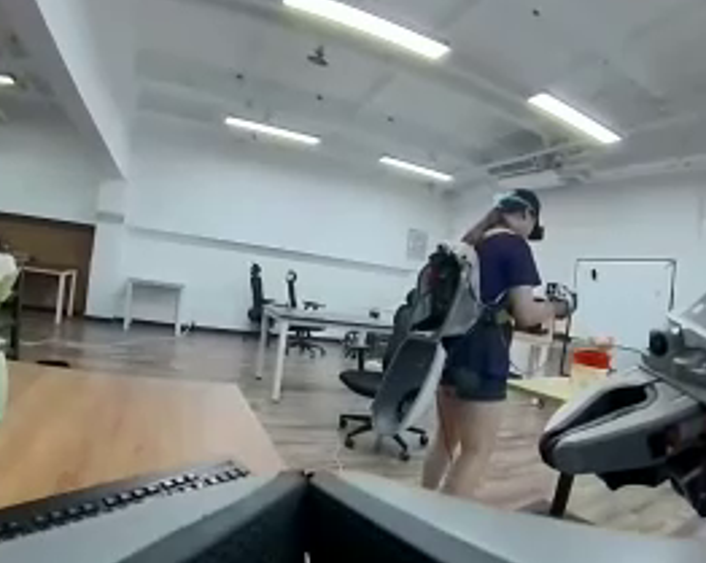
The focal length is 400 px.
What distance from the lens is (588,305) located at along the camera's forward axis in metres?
4.419

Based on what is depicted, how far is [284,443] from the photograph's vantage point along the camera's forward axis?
8.299 feet

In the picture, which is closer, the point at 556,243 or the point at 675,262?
the point at 675,262

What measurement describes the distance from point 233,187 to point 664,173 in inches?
216.43

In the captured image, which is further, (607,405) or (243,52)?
(243,52)

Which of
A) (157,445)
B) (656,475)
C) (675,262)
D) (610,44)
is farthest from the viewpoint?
(675,262)

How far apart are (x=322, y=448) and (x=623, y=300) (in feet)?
11.572

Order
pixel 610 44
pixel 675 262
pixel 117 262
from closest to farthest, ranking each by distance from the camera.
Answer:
pixel 610 44 → pixel 675 262 → pixel 117 262

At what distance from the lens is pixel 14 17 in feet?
4.459

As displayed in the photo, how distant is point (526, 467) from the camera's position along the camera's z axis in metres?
2.615

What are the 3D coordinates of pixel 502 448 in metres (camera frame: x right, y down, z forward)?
(1.166, 1.277, 2.956)

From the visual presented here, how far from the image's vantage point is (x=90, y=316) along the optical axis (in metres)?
5.045

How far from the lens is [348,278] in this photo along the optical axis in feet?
20.699

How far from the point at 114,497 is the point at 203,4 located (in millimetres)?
3935

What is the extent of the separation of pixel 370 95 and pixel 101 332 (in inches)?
178.73

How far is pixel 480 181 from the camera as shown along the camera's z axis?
626.8cm

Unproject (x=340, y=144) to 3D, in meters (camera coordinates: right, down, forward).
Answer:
(-0.157, -2.050, 5.870)

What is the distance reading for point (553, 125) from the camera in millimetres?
4590

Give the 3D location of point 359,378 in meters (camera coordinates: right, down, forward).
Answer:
(0.053, 0.679, 2.804)

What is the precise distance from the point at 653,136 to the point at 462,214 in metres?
3.031

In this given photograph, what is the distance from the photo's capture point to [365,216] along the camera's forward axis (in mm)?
6353

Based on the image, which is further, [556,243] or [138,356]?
[556,243]

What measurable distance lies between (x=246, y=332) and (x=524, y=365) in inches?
151.92
